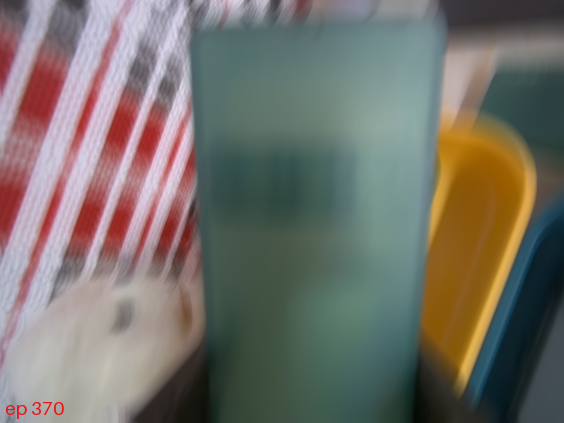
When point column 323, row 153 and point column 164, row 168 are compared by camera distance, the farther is point column 164, row 168.
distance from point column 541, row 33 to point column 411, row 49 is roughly 11 in
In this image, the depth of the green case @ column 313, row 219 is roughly 3 in.
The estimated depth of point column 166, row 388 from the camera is 3 in.
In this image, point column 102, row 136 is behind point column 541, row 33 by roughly 5 in.
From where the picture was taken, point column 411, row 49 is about 2 in away.
